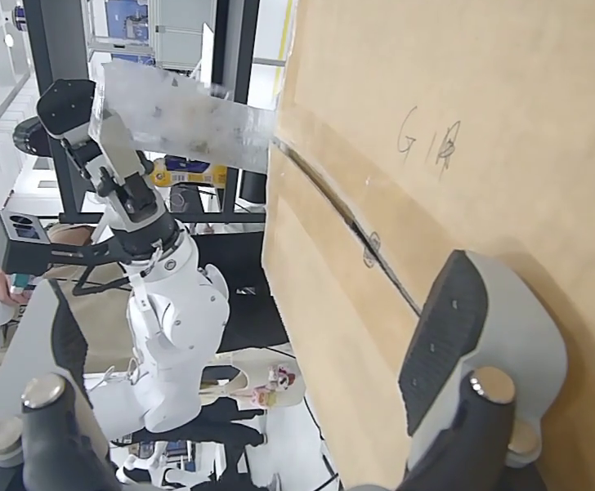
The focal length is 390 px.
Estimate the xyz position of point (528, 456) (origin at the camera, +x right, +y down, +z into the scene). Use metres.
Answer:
(0.044, 0.041, 0.077)

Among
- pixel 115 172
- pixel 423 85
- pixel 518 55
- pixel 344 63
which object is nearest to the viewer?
pixel 518 55

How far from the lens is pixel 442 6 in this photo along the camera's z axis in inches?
4.69

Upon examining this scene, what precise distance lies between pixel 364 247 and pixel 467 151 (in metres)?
0.07

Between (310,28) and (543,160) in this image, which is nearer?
(543,160)

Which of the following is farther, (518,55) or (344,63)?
(344,63)

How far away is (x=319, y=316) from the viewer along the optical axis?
0.23m

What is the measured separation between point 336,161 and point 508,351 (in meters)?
0.14

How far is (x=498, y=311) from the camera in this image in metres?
0.08

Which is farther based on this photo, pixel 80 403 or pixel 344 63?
pixel 344 63

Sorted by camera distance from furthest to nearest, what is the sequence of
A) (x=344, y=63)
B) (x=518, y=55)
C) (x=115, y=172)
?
(x=115, y=172)
(x=344, y=63)
(x=518, y=55)

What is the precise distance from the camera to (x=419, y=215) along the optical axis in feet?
0.45

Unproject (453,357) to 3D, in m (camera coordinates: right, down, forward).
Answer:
(0.032, 0.024, 0.085)

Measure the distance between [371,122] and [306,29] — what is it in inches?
4.29

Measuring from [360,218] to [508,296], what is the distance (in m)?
0.10

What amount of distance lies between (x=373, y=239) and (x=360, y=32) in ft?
0.30

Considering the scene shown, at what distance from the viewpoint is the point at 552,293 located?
90 millimetres

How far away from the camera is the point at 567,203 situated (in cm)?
8.6

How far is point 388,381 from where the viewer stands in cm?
16.2

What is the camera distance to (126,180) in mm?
302

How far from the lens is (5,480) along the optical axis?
0.07m

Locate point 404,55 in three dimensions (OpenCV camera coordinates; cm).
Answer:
(3.8, -6.7, 14.0)
